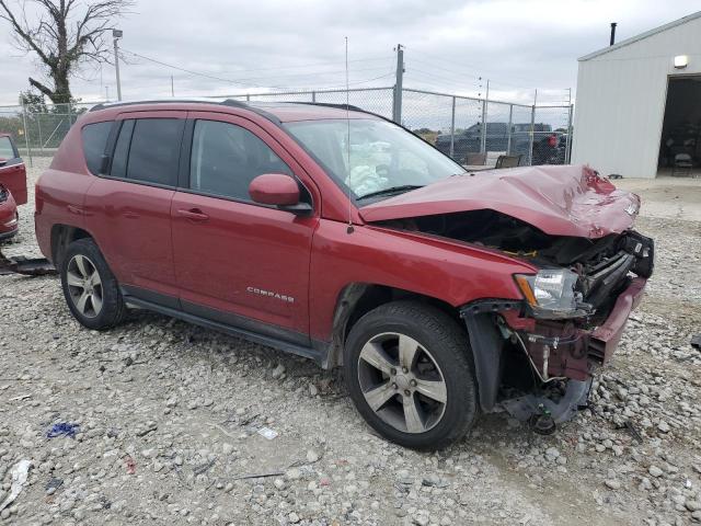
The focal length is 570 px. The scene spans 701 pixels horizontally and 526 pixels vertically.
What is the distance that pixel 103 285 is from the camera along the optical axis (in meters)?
4.52

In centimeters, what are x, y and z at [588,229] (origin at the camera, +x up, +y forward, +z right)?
(16, 272, 113)

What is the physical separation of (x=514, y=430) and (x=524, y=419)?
1.07 feet

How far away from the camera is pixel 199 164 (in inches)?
149

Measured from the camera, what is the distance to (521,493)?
2.76m

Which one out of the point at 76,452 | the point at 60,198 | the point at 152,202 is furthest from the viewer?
the point at 60,198

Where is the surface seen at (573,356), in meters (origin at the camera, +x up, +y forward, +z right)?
(-0.43, 2.65, 1.03)

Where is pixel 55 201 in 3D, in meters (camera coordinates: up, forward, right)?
(0.51, 4.71, -2.42)

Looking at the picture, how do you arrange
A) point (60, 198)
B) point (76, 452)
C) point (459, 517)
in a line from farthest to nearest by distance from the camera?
point (60, 198), point (76, 452), point (459, 517)

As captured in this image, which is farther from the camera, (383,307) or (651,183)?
(651,183)

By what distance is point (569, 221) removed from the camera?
8.74 ft

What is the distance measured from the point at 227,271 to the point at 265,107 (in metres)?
1.10

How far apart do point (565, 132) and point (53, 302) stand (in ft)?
66.3

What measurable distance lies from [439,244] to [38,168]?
70.5ft

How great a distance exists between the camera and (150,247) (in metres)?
4.05

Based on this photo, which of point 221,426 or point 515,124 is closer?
point 221,426

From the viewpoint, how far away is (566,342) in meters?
2.61

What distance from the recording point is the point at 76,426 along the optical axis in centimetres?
334

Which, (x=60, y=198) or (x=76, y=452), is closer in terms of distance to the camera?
(x=76, y=452)

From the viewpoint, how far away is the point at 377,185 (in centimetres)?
347

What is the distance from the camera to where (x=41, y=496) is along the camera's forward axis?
2770 mm

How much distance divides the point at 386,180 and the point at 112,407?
2.21 metres

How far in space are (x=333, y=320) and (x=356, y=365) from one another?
0.93 ft
